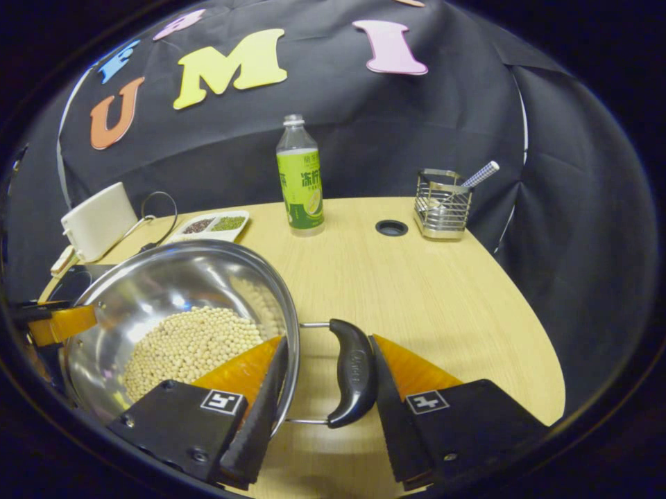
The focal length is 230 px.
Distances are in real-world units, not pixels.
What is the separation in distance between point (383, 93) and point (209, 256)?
59.1 cm

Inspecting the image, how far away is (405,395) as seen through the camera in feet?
0.23

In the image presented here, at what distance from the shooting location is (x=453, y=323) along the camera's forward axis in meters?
0.19

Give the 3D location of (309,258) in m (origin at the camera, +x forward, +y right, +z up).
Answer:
(0.310, -0.033, -0.014)

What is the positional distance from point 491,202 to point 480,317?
2.075 feet

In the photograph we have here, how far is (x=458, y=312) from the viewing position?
0.20m

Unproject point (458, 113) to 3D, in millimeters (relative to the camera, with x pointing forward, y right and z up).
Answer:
(448, 367, 449)

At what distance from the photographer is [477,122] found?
0.45 metres

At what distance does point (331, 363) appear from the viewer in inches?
6.64

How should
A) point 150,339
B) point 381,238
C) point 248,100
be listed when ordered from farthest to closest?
point 248,100
point 381,238
point 150,339

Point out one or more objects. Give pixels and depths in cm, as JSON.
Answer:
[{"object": "pot", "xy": [170, 285], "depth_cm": 21.2}, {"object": "table", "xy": [433, 298], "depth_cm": 22.5}]

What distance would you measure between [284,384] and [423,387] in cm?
6.9

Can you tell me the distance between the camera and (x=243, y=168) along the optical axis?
54.7cm

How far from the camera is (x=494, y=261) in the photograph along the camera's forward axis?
0.871 feet

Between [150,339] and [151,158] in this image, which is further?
[151,158]

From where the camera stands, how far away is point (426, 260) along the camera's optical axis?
11.22 inches

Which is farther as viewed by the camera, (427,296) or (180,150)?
(180,150)

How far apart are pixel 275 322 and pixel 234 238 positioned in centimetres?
22.6
